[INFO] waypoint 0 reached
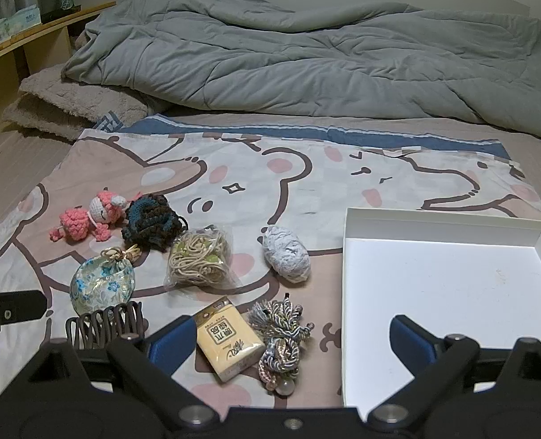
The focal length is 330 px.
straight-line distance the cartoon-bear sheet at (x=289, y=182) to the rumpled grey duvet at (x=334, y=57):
49 cm
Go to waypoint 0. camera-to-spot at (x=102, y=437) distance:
4 cm
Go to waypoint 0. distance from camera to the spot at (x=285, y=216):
47 cm
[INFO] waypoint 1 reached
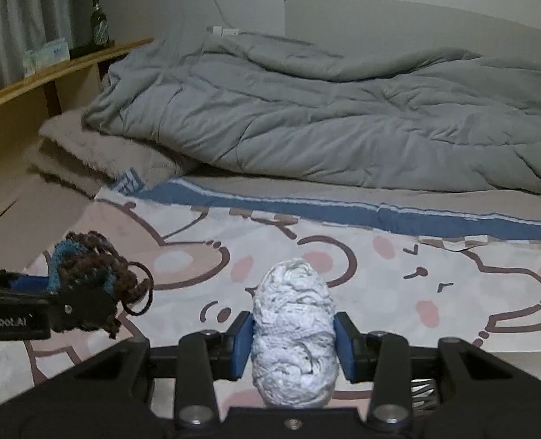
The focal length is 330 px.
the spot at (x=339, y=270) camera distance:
44 cm
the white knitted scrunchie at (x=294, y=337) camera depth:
12 cm
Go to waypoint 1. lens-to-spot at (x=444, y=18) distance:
83 cm
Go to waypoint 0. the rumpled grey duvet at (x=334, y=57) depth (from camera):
81 cm
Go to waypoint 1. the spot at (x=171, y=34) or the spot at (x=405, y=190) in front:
the spot at (x=405, y=190)
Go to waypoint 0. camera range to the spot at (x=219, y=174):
55 cm
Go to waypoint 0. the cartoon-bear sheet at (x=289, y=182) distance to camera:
53 cm
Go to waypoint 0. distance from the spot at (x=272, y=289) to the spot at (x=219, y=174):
25 cm
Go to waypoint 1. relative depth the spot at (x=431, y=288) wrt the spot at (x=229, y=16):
-66 cm
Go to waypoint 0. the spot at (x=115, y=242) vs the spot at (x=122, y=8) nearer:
the spot at (x=115, y=242)
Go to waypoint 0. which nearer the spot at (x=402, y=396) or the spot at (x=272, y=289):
the spot at (x=402, y=396)
